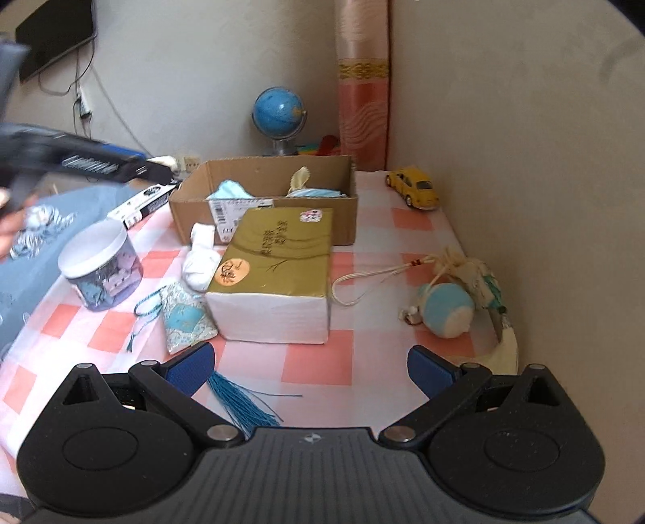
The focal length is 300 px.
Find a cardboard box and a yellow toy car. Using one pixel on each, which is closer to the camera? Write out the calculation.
Cardboard box: at (267, 290), depth ≈ 21.9 cm
Yellow toy car: at (410, 182), depth ≈ 41.3 cm
Compare the depths: 21.9 < 41.3
Closer: cardboard box
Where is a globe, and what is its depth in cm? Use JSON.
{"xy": [278, 110], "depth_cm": 98.6}
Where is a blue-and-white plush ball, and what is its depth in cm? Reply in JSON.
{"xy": [446, 312], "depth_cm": 22.1}
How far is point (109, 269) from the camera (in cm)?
27.6
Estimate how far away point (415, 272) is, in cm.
31.3
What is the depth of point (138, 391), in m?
0.073
